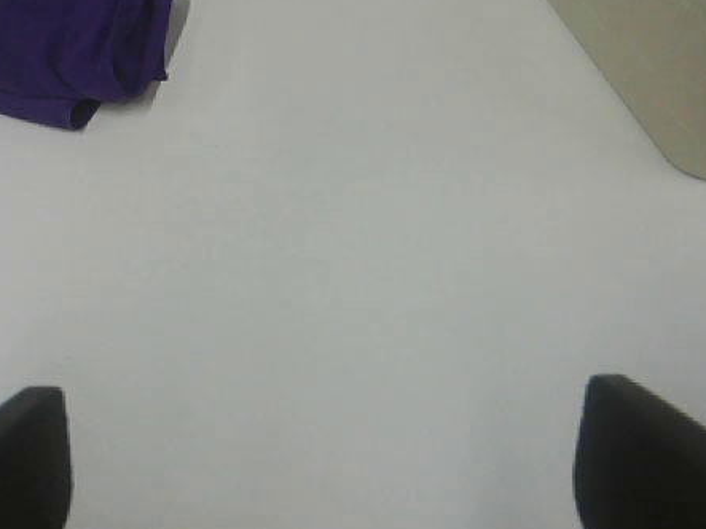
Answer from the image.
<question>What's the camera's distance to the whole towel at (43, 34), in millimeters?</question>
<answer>roughly 540 millimeters</answer>
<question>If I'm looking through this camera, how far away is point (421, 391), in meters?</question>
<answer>roughly 0.420 meters</answer>
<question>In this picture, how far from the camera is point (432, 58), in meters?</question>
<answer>roughly 0.518 meters</answer>
